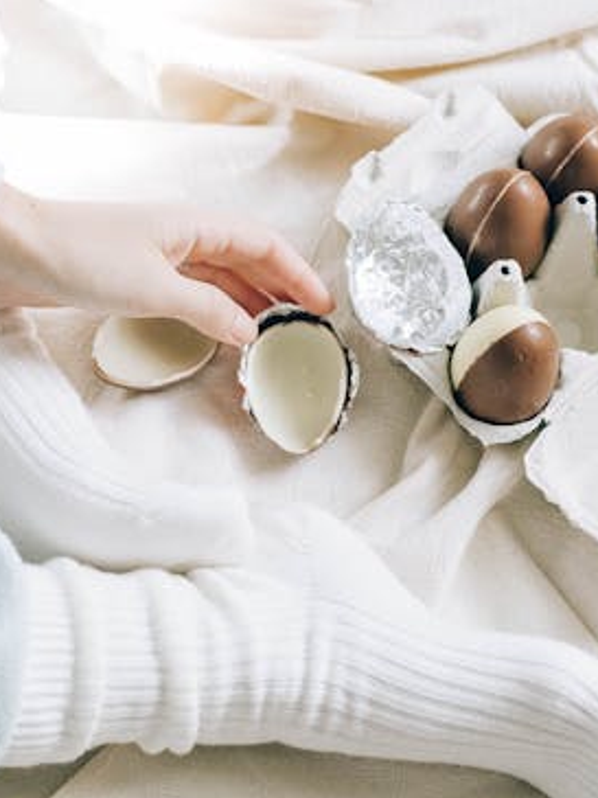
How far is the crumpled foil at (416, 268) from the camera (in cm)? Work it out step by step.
Edges: (408, 202), (408, 352)
Physical span ≈ 7.4 cm
Span in the image = 352 - 202 = 150 px
Focal length ≈ 1380 px
Depth = focal length * physical span / span in the image = 1380 * 7.4 / 150 = 68.1 cm
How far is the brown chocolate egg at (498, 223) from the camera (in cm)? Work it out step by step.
Edges: (526, 170), (526, 276)
Physical span ≈ 5.2 cm
Span in the image = 276 - 170 = 106 px
Depth = focal length * physical span / span in the image = 1380 * 5.2 / 106 = 67.7 cm
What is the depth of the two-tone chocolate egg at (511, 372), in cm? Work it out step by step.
Edges: (505, 304), (504, 425)
Physical span ≈ 5.7 cm
Span in the image = sqrt((505 - 504)^2 + (425 - 304)^2) = 121 px
Depth = focal length * physical span / span in the image = 1380 * 5.7 / 121 = 65.0 cm
